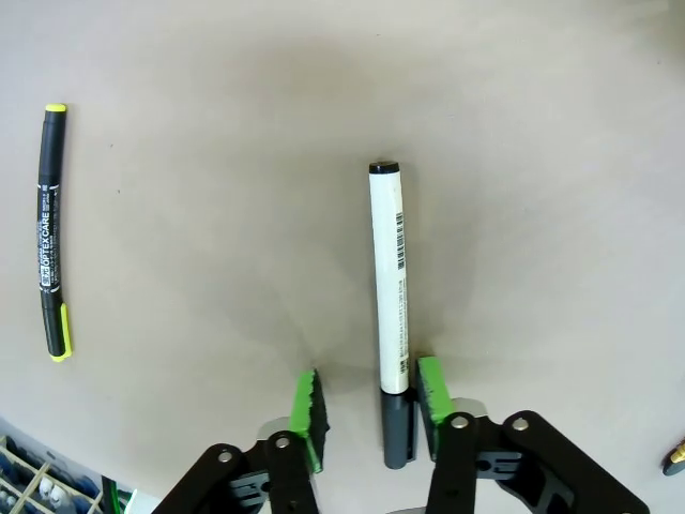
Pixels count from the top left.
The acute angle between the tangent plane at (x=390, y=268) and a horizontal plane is 7 degrees.
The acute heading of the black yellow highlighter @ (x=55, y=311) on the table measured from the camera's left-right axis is 75 degrees.
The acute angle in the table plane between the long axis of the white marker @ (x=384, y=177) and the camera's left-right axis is 83 degrees.
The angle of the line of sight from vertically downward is 23 degrees.
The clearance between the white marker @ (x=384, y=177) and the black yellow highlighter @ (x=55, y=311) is 4.8 inches.
